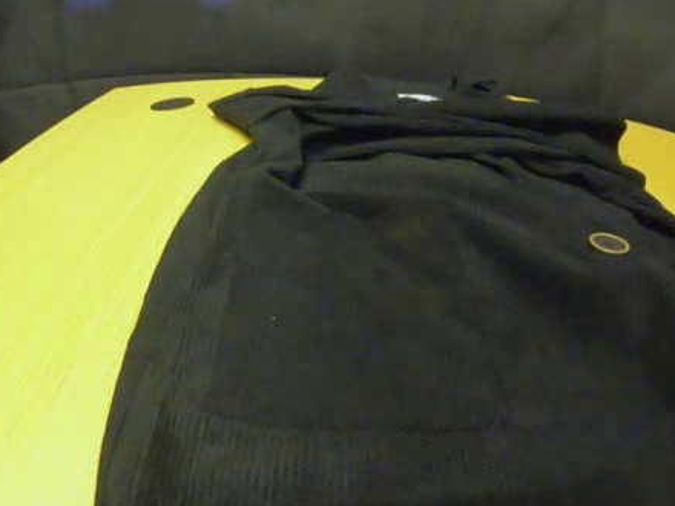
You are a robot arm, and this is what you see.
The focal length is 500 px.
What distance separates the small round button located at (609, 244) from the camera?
The depth is 27.4 centimetres.
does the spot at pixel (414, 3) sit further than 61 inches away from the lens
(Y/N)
N
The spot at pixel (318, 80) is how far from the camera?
The camera is 61.0 centimetres from the spot at pixel (318, 80).
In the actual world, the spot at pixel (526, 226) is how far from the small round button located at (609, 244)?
My estimate is 5.8 centimetres.
